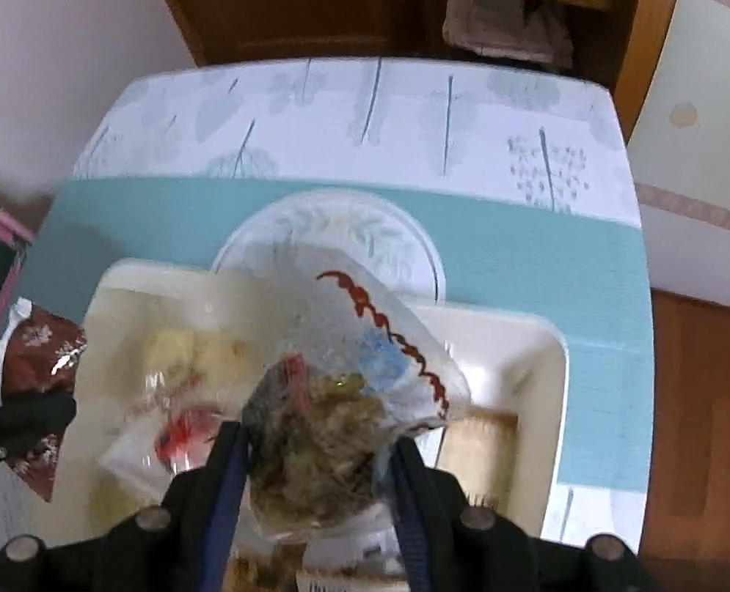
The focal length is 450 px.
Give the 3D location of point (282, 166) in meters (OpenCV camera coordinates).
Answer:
(-0.081, -0.131, 0.434)

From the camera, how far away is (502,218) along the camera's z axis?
378mm

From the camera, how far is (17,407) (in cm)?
12.3

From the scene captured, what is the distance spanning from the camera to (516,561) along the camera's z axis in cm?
6.7

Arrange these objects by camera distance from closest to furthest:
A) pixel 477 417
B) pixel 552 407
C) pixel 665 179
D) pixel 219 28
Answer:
pixel 552 407
pixel 477 417
pixel 665 179
pixel 219 28

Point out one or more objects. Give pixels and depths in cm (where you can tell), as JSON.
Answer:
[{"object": "bin", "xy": [545, 398], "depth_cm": 25.1}, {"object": "clear snack bag", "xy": [334, 398]}]

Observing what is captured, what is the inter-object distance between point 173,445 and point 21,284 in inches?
14.59

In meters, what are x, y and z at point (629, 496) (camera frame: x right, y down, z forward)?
(0.199, 0.142, 0.265)

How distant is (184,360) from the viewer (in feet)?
1.00

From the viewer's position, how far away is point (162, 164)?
1.524 feet

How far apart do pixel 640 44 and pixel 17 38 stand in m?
1.27

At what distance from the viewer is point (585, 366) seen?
0.31m

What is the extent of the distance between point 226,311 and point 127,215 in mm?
216

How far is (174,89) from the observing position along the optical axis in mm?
534

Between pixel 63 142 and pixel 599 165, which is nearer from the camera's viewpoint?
pixel 599 165

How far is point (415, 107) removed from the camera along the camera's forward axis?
453 millimetres

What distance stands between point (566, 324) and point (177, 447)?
0.29 m
